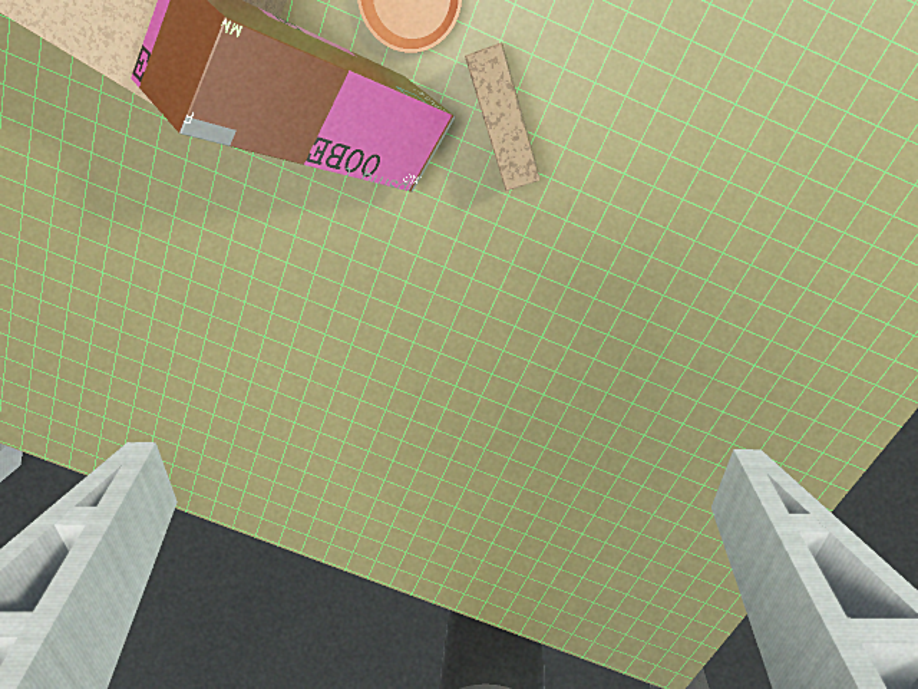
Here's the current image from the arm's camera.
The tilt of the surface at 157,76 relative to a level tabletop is 37°.
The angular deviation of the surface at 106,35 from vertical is 90°.
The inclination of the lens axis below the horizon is 65°.
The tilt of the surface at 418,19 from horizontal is 0°.
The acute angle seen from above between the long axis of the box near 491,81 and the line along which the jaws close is 70°.
